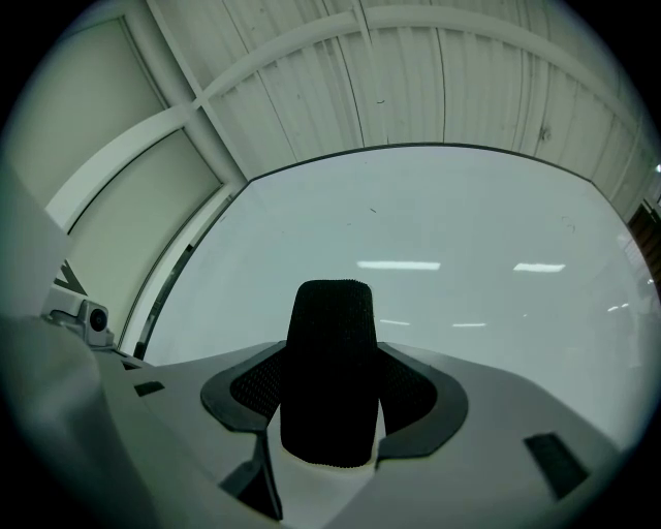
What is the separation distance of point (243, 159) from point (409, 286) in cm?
200.8

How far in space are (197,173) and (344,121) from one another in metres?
1.542

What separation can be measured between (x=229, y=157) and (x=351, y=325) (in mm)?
2079

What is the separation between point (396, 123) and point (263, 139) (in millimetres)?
1254

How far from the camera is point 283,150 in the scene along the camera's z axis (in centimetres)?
135.9

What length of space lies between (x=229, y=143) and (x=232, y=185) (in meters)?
0.467

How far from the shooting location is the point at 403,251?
0.524 ft

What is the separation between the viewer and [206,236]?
320 millimetres

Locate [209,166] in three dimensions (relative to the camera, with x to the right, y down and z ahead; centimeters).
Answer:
(-134.5, -106.1, 128.1)

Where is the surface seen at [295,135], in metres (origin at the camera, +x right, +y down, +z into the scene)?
(-0.348, -1.226, 1.230)

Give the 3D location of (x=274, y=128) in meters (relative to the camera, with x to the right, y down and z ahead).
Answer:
(-0.559, -1.304, 1.176)

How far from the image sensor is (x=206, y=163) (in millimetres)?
1239

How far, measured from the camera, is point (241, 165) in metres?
1.440

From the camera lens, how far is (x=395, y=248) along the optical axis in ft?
0.540

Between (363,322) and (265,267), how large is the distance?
15.8cm

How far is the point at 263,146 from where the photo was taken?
1314mm

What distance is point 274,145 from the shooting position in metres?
1.312

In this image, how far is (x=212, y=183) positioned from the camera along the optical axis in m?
1.359
